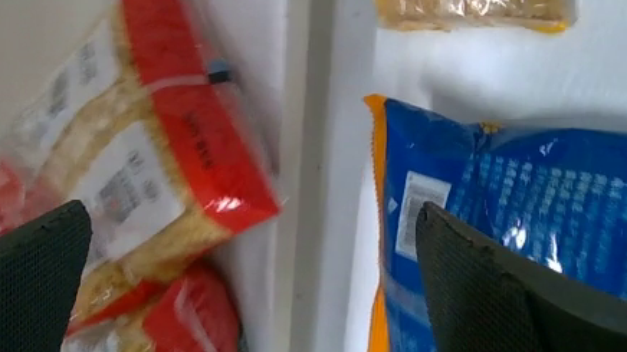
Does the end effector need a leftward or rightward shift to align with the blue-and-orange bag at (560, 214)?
For the blue-and-orange bag at (560, 214), it's right.
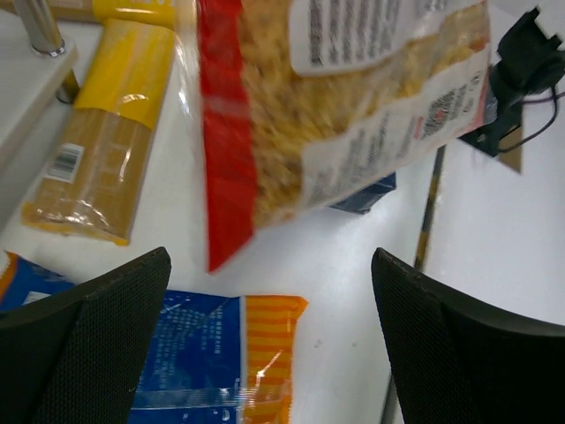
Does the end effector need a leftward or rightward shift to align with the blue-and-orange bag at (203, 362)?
For the blue-and-orange bag at (203, 362), it's left.
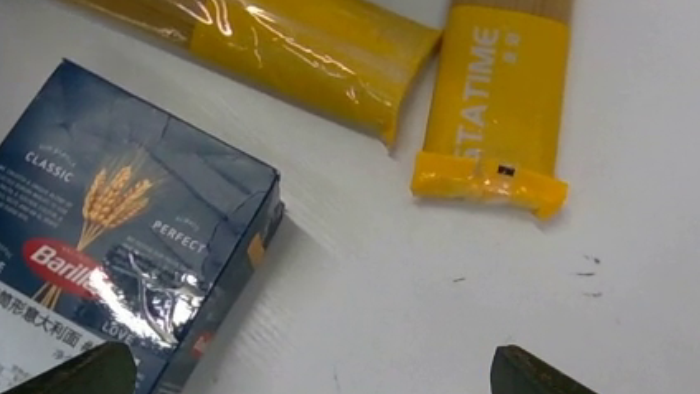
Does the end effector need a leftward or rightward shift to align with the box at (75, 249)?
For the box at (75, 249), it's left.
